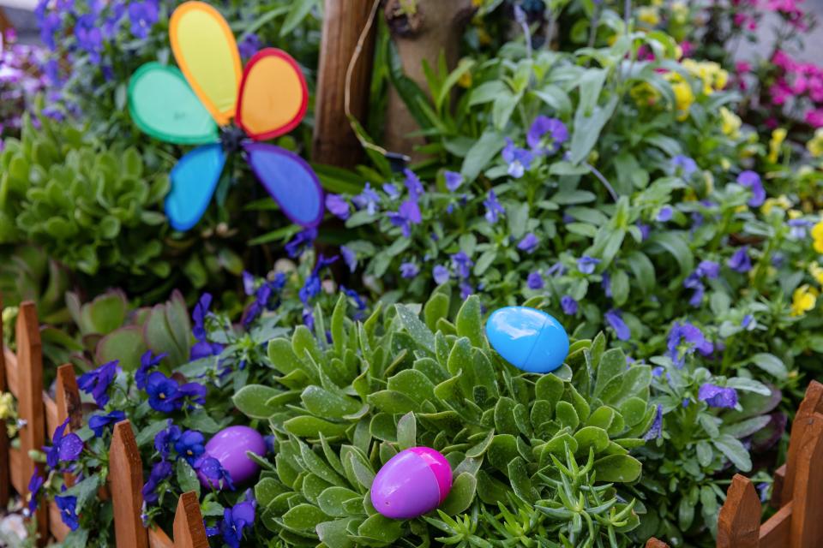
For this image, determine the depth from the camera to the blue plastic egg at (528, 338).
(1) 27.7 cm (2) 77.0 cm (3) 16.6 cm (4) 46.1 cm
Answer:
(2)
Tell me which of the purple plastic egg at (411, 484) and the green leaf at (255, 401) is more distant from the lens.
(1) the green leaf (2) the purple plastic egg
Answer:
(1)
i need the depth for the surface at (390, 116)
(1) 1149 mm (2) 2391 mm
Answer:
(1)
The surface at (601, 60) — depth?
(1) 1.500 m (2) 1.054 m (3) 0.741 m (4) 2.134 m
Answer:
(2)
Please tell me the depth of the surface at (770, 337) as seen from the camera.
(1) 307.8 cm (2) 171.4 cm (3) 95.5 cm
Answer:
(3)
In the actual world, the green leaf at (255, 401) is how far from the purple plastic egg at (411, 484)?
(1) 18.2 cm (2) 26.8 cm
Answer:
(1)
